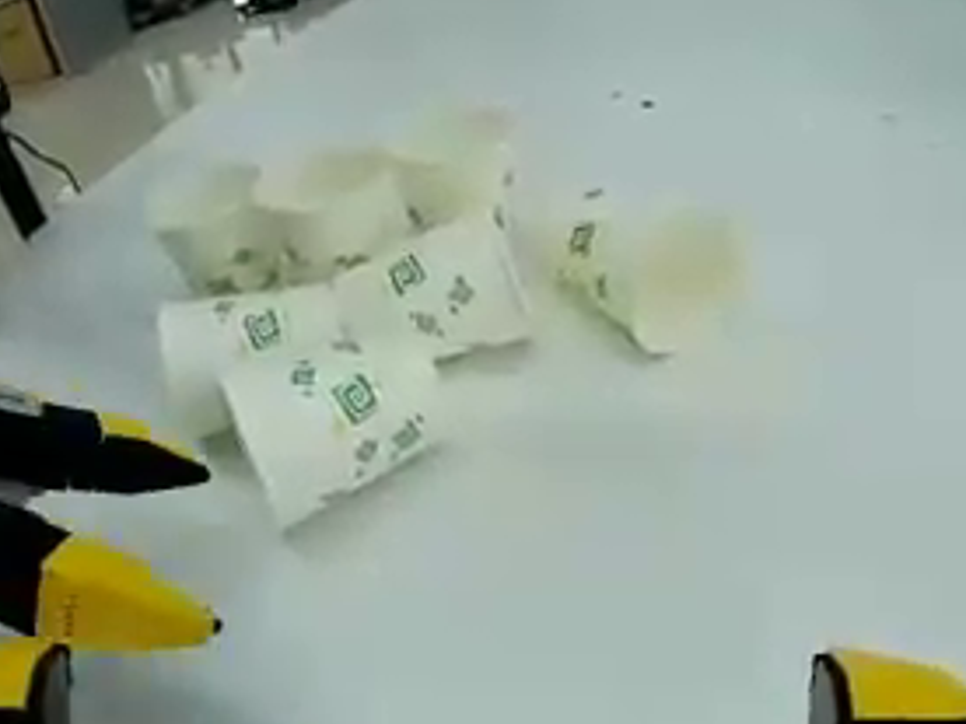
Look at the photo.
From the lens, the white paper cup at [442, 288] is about 334 millimetres away.
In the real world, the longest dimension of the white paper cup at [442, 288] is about 80 millimetres.
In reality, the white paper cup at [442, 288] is 56 millimetres wide.
